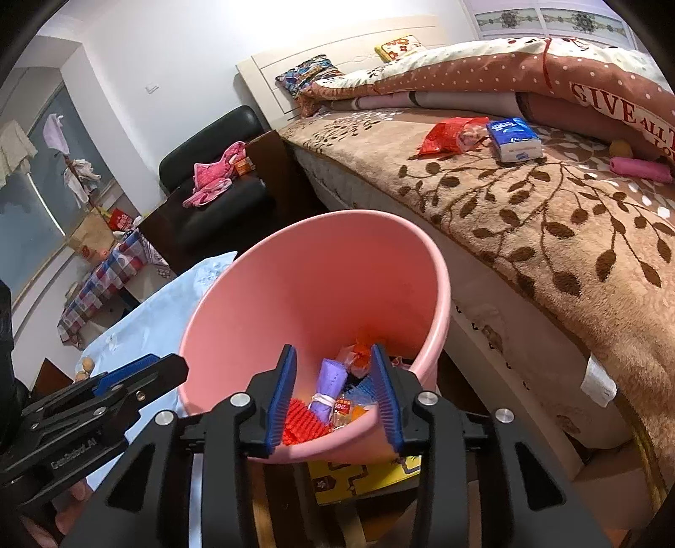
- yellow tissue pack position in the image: no yellow tissue pack visible
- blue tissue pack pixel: (x=515, y=139)
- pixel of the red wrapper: (x=447, y=135)
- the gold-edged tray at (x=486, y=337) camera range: not in the image
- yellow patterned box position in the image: (x=359, y=476)
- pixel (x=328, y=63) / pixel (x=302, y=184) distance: 96 cm
